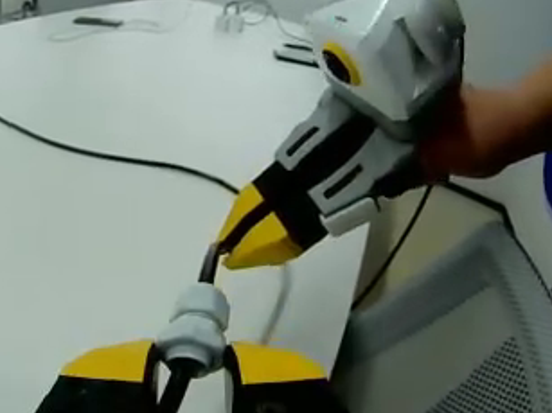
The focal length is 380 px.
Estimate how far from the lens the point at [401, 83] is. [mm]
~175 mm.
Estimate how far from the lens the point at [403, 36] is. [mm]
~168 mm.
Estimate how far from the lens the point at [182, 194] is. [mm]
~446 mm.
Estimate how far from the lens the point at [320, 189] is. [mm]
~223 mm.
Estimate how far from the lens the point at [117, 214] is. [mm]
~389 mm.
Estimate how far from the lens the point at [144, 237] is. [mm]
~372 mm.
